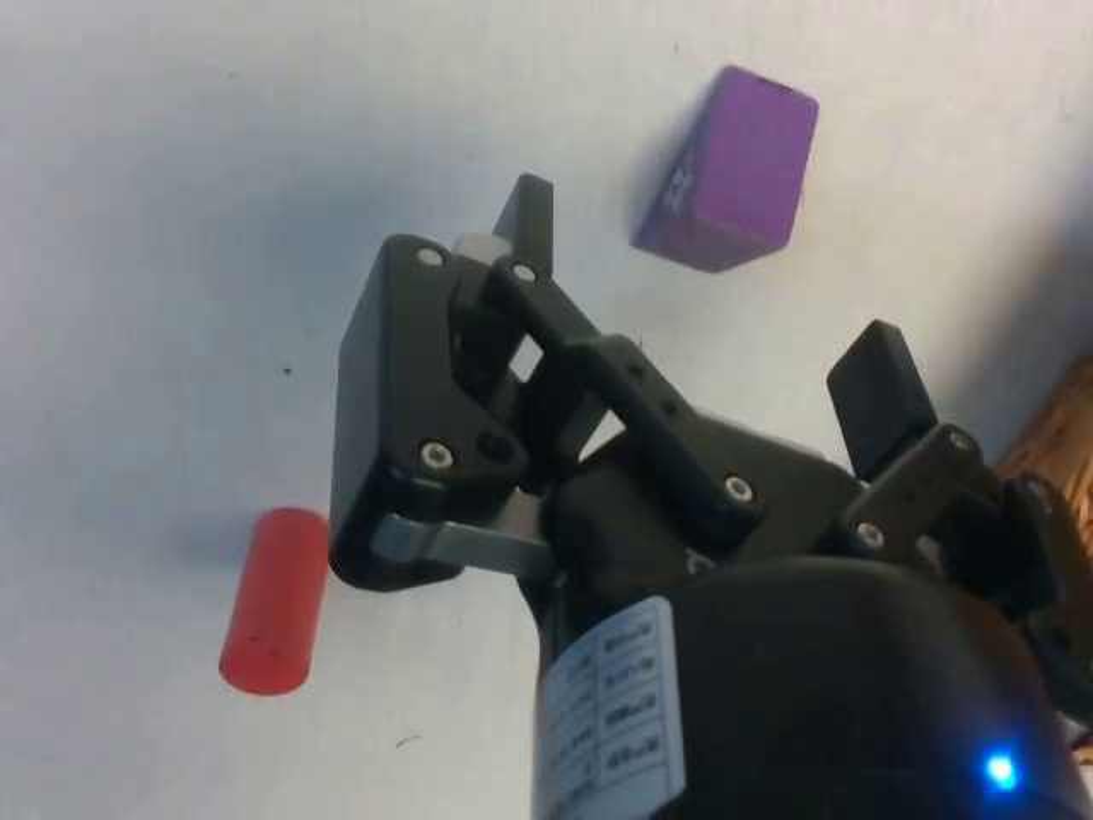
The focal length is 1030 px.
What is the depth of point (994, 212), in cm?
30.4
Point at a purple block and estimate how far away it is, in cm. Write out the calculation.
Location: (723, 212)
Edges: (697, 269), (788, 87)
Span in pixels = √((788 − 697)² + (269 − 87)²) = 203 px
Actual span ≈ 5.6 cm
Distance from the camera = focal length × actual span ÷ span in pixels = 1030 × 5.6 ÷ 203 = 28.4 cm
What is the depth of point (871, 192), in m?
0.298
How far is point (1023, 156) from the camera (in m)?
0.292
